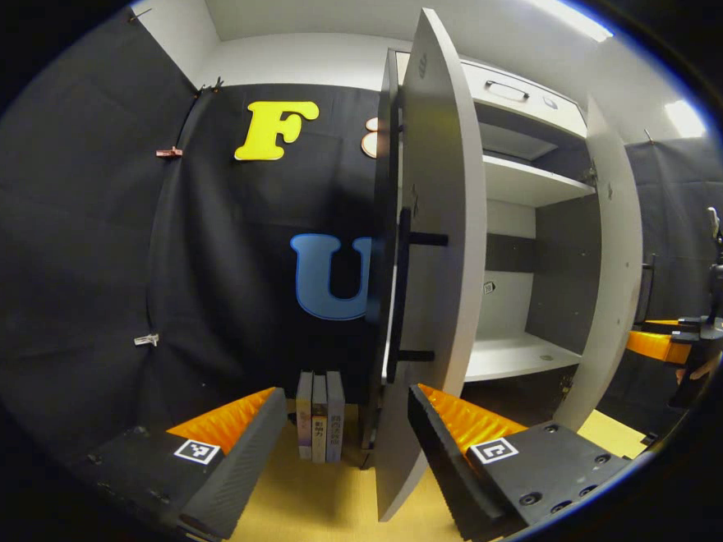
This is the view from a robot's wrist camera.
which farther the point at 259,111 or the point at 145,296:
The point at 259,111
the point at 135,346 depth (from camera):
51.9 centimeters
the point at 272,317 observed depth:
81.6 centimeters
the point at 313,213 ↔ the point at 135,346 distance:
74.3 centimeters
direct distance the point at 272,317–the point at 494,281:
70.4 centimeters
